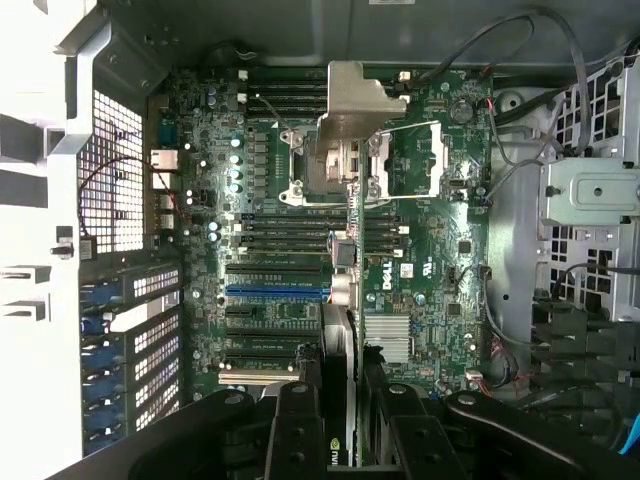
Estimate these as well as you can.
[request] please estimate depth for the spot at pixel (210, 218)
[reply] Along the camera's viewing axis, the spot at pixel (210, 218) is 14.5 inches out.
[request] please estimate depth for the motherboard at (431, 279)
[reply] Along the camera's viewing axis, the motherboard at (431, 279) is 14.4 inches out.
[request] please estimate depth for the spot at pixel (581, 138)
[reply] Along the camera's viewing axis, the spot at pixel (581, 138) is 11.5 inches out.
